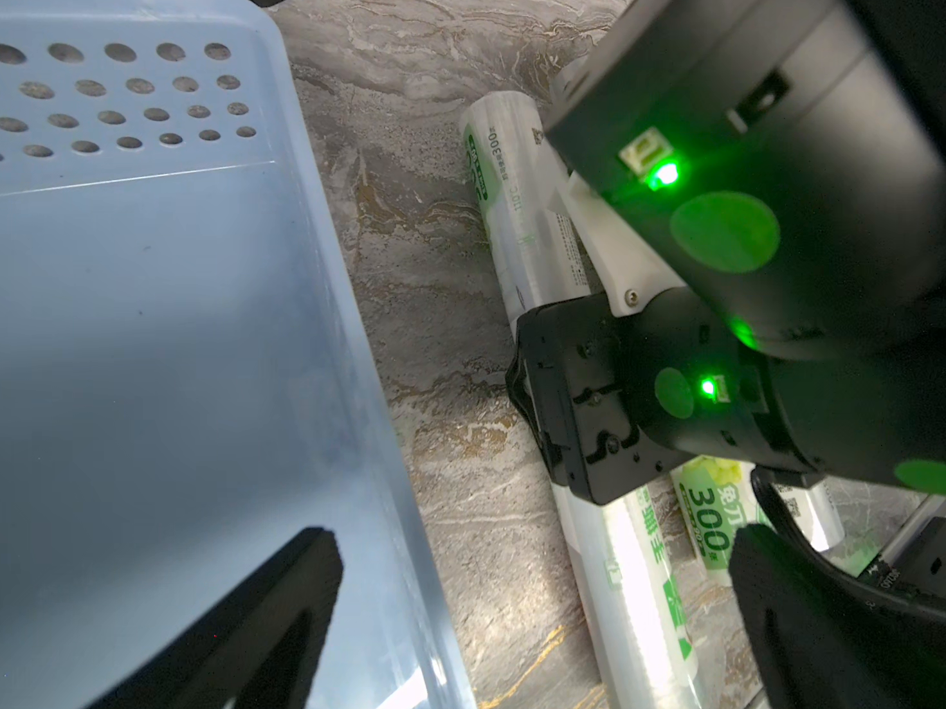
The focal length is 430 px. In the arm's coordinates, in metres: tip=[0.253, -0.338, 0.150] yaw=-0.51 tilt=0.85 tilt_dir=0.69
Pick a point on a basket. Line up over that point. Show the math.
Basket: pixel (128, 346)
Spot straight below the gripper: (434, 505)
Offset right in the picture ≈ -0.135 m
Offset up in the picture ≈ 0.064 m
Picture right, in the arm's axes = (cos(yaw), sin(yaw)) = (cos(-0.51), sin(-0.51)) = (0.873, -0.488)
Picture up, in the arm's axes = (-sin(yaw), cos(yaw)) = (0.488, 0.873)
Move = offset right × picture right + offset up × picture up = -0.135 × (0.873, -0.488) + 0.064 × (0.488, 0.873) = (-0.087, 0.122) m
New position = tip + move = (0.253, -0.338) + (-0.087, 0.122) = (0.166, -0.216) m
Distance to move = √((-0.087)² + 0.122²) = 0.150 m
Lined up before the move (within 0.02 m)? 0.150 ≥ 0.02, so no
